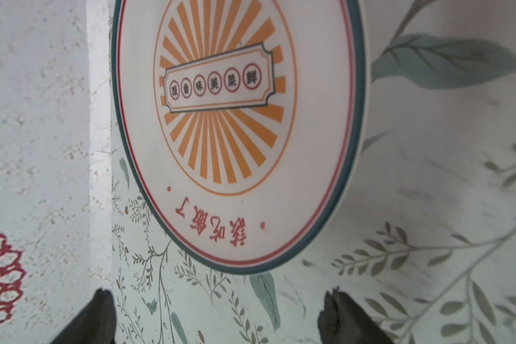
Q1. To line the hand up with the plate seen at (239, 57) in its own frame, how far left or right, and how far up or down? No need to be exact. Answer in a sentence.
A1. Shift 1 cm right and 6 cm up.

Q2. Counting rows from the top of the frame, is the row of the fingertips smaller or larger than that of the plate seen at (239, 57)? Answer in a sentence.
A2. The row number is larger for the fingertips.

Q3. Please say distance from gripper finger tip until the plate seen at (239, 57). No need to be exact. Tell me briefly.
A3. 10 cm.

